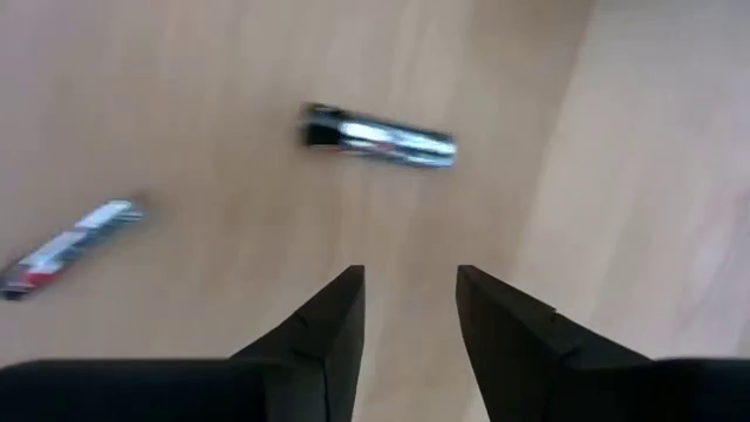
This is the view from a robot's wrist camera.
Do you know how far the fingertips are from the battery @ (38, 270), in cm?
It measures 11.4 cm.

